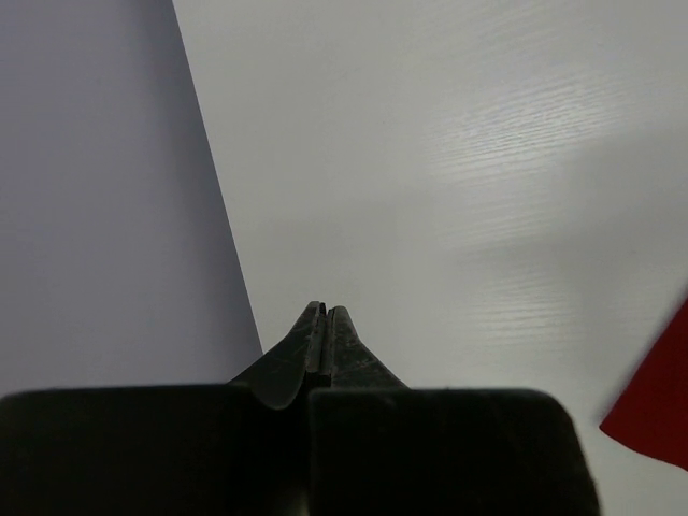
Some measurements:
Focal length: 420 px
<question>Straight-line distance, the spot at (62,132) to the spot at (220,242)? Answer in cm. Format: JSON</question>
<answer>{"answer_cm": 14}</answer>
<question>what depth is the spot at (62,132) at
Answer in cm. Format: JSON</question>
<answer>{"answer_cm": 28}</answer>
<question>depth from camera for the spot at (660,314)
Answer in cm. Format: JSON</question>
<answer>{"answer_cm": 22}</answer>
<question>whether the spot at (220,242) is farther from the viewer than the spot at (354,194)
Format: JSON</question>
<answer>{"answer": true}</answer>
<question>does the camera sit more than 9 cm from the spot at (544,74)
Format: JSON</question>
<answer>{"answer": true}</answer>
